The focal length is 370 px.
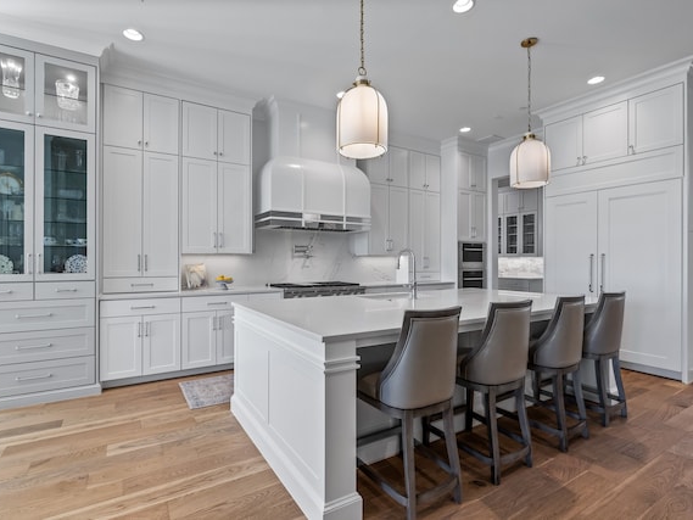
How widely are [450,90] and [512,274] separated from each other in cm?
454

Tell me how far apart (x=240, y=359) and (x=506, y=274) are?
629 cm

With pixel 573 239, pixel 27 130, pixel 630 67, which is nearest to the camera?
pixel 27 130

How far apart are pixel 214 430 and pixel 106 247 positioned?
207 centimetres

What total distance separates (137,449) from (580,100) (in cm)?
536

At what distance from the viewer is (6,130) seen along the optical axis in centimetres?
280

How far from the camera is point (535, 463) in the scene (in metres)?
2.16

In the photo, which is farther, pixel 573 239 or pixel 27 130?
pixel 573 239

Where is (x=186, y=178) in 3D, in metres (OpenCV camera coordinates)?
(-1.69, -0.86, 3.80)

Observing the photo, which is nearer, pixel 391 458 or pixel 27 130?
pixel 391 458

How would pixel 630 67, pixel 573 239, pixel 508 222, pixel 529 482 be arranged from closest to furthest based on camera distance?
pixel 529 482
pixel 630 67
pixel 573 239
pixel 508 222

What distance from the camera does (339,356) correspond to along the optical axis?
157 cm

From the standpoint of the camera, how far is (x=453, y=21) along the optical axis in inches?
113

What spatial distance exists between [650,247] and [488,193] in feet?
8.63

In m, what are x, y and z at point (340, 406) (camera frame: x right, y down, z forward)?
(-0.03, 0.63, 1.59)

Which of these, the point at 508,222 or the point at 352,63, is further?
the point at 508,222

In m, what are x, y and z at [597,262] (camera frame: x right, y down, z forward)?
(2.79, 0.03, 4.20)

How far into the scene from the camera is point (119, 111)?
345cm

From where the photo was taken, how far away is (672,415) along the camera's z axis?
2.87m

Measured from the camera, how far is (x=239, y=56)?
3.32 m

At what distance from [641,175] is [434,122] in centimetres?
239

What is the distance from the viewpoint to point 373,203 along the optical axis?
5214 mm

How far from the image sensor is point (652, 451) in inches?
92.0
